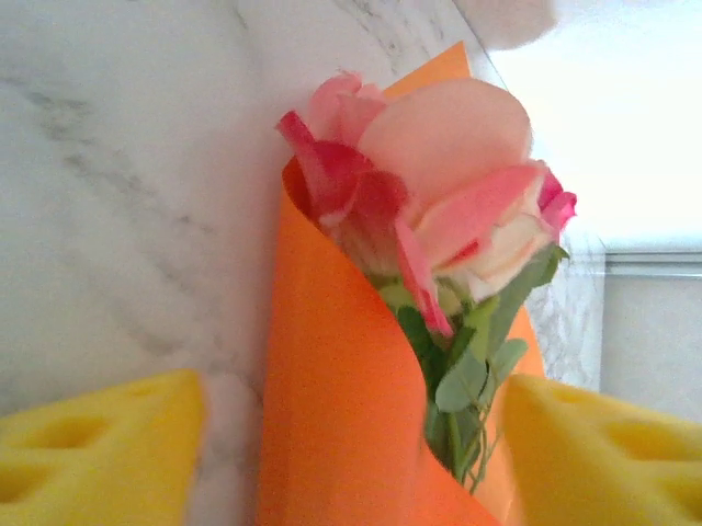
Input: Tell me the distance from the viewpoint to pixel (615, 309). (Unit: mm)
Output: 644 mm
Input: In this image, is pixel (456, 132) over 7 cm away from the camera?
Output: yes
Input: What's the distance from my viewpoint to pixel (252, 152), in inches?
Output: 4.6 in
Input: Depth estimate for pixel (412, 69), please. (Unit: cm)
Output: 18.3 cm
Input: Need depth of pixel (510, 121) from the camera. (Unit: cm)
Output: 11.0 cm
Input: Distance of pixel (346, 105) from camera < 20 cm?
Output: yes
